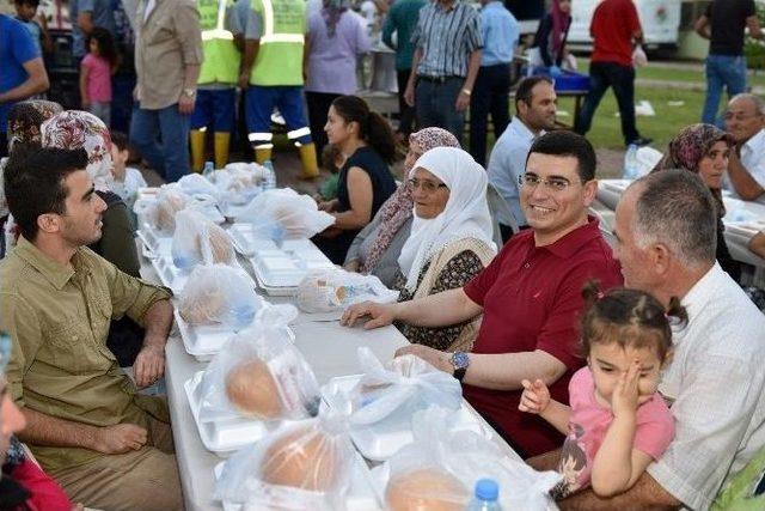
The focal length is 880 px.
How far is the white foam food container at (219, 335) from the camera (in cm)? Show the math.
Endpoints: (175, 323), (297, 316)
Physical span ~ 37.9 cm
Span in pixels = sqrt((297 - 175)**2 + (323 - 316)**2) = 122 px
Depth = focal length * physical span / span in pixels = 880 * 37.9 / 122 = 273.4 cm
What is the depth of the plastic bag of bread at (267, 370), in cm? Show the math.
Endpoints: (203, 384), (319, 384)
Physical span ~ 28.6 cm
Span in pixels = 319 - 203 = 116 px
Depth = focal length * physical span / span in pixels = 880 * 28.6 / 116 = 217.0 cm
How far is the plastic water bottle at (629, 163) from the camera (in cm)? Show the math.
Endpoints: (631, 144), (628, 179)
Physical span ~ 25.0 cm
Span in pixels = sqrt((631 - 628)**2 + (179 - 144)**2) = 35 px
Depth = focal length * physical span / span in pixels = 880 * 25.0 / 35 = 628.6 cm
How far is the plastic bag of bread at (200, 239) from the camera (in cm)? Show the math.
Endpoints: (171, 250), (235, 251)
Physical span ~ 24.8 cm
Span in pixels = sqrt((235 - 171)**2 + (251 - 250)**2) = 64 px
Depth = focal length * physical span / span in pixels = 880 * 24.8 / 64 = 341.0 cm
